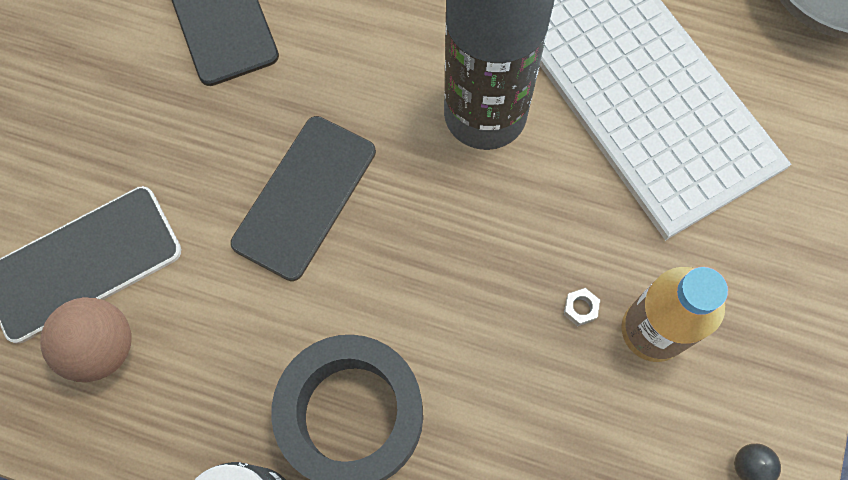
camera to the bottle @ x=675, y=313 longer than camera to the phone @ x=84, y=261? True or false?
false

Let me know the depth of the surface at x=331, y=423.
65 cm

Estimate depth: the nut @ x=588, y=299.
67 cm

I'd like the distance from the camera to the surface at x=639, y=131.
71 cm

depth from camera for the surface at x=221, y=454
64 cm

